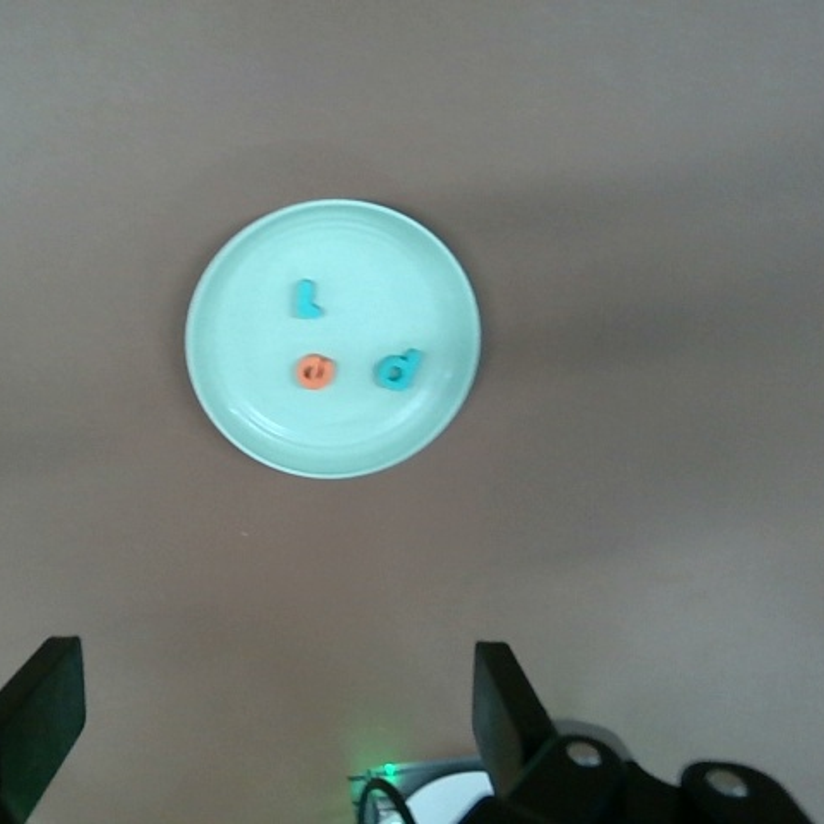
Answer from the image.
(1) Check the wrist cam and decide if the hand goes up or down to aim at the blue plate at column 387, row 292.
Solution: up
(2) Right or left: which way to slide the gripper toward the blue plate?
Solution: right
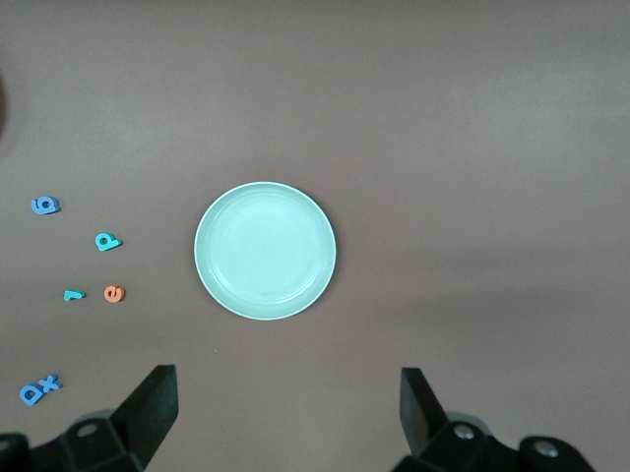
(3) Right or left: which way to slide the gripper toward the green plate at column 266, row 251?
Solution: left
